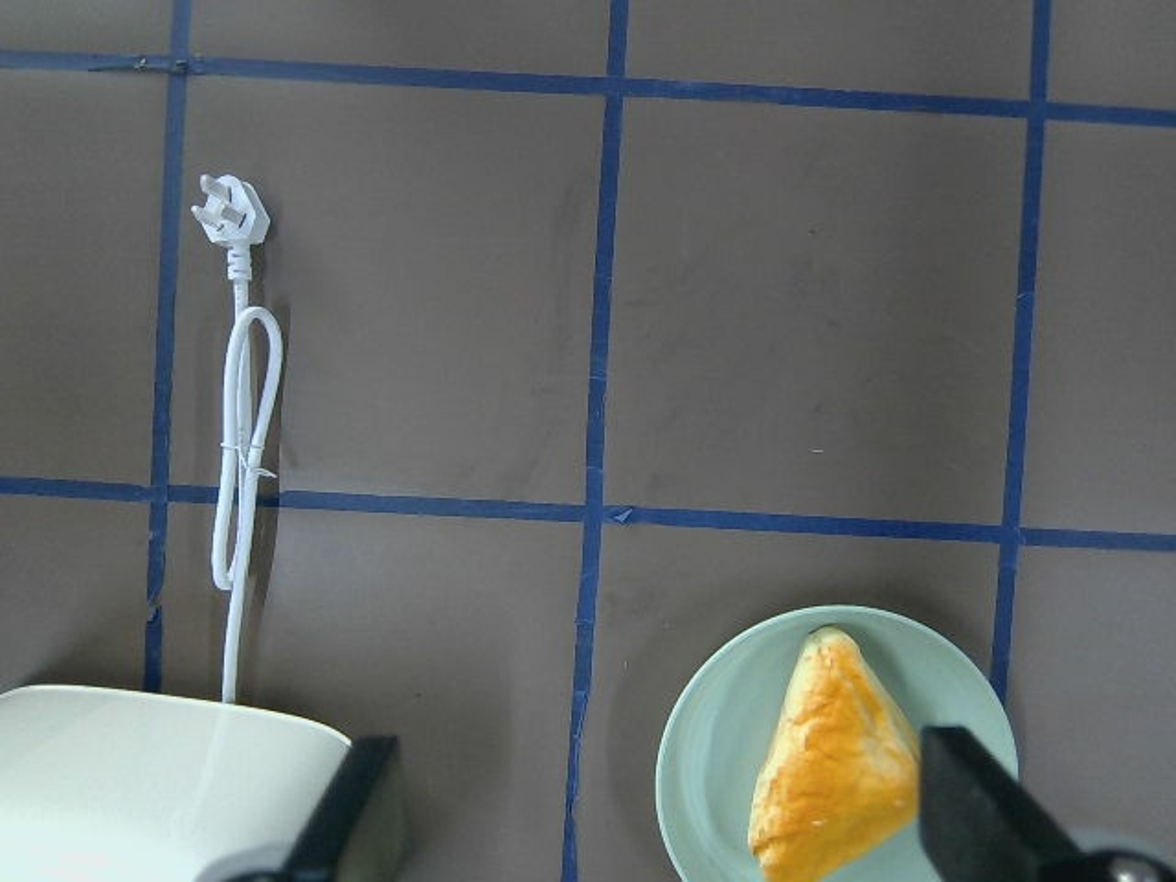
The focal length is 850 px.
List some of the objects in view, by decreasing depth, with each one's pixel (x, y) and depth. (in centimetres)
- light green plate: [713, 746], 48.1 cm
- bread pastry: [838, 776], 44.0 cm
- white appliance: [98, 785], 37.4 cm

